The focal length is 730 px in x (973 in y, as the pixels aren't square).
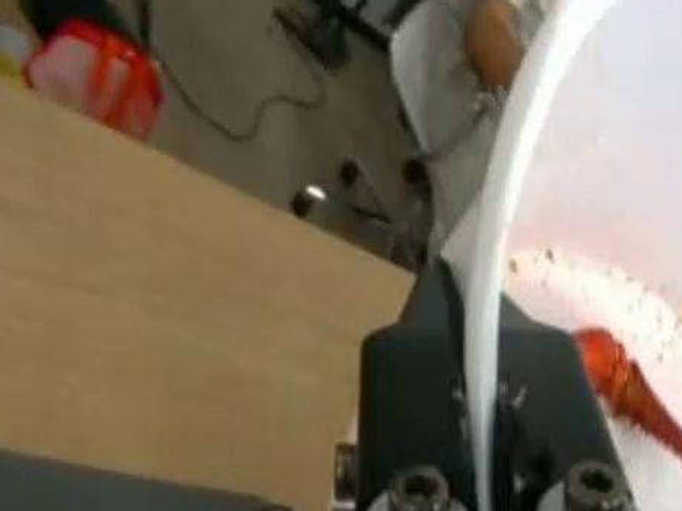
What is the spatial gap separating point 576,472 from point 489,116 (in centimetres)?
190.3

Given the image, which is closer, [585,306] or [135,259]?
[585,306]

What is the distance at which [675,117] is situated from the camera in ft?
0.60

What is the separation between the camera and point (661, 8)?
0.17 metres

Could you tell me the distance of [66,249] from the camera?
1.970ft

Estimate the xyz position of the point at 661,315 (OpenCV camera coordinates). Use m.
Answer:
(0.092, 0.013, 0.206)

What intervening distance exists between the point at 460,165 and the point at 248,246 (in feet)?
4.48

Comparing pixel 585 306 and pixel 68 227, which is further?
pixel 68 227

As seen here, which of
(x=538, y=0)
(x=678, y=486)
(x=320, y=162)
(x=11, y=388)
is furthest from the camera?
(x=320, y=162)

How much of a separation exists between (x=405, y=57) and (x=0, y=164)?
1735 millimetres

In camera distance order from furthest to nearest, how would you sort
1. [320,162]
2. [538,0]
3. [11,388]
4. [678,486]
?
[320,162]
[538,0]
[11,388]
[678,486]

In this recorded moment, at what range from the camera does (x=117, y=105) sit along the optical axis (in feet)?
5.31

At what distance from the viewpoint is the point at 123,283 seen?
618 mm

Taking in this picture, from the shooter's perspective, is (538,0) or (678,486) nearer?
(678,486)

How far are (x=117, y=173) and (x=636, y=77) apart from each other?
57.7 cm

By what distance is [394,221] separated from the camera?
2.70 meters

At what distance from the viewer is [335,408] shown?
2.291 ft

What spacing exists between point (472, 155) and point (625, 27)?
6.059 ft

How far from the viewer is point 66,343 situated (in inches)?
21.79

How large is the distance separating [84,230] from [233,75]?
1.98 metres

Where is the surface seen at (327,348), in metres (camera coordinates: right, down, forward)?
(-0.014, 0.071, 0.738)

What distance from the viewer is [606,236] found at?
199 millimetres

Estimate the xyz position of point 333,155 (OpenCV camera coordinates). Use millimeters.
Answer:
(-29, -273, 2732)
